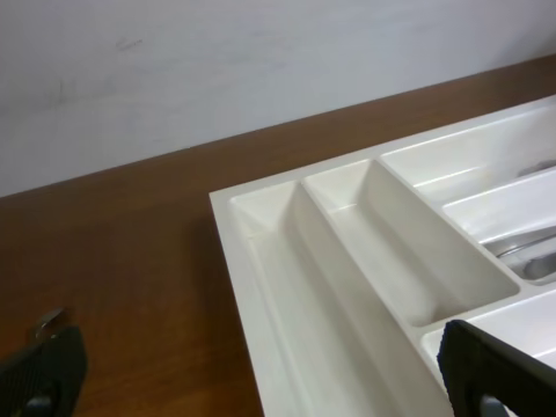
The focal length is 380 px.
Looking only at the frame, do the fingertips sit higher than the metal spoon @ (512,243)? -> No.
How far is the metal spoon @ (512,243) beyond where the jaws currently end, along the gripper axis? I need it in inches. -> Around 8.0 in forward.
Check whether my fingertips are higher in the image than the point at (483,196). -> No.
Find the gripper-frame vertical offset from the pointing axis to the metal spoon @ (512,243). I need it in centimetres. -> You'd move 9.4 cm down.
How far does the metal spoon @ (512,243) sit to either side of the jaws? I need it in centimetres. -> Something like 21.1 cm right.
